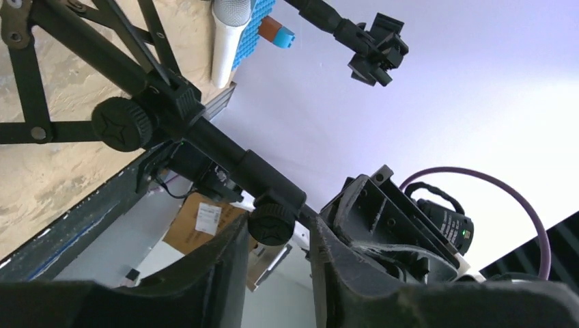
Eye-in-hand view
1. Is the white microphone at 235,17 sitting left or right of the fingertips?
left
2. Would moving the gripper 50 centimeters in its pointing direction leave it still before the white microphone at 235,17?
No
